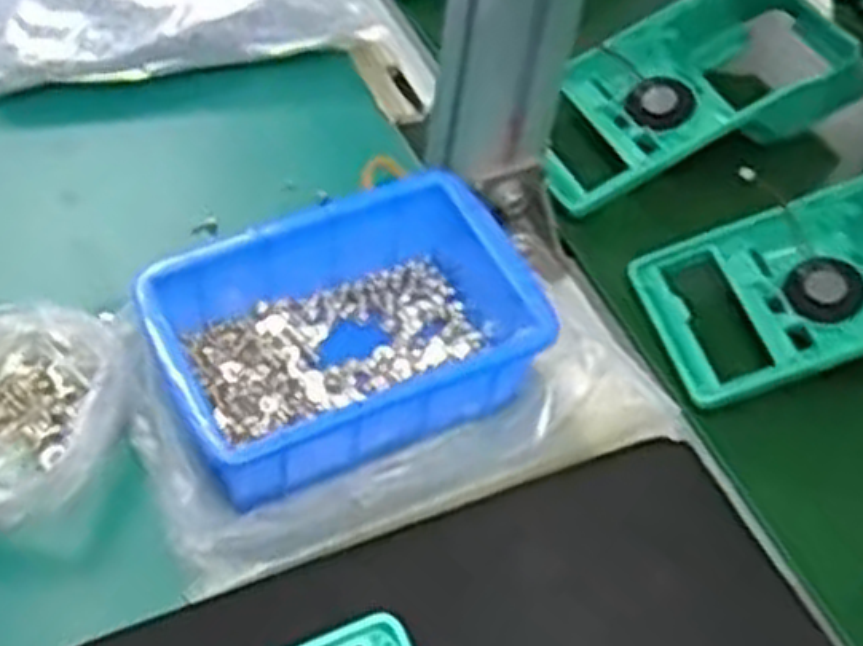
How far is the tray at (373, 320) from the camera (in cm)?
49.5
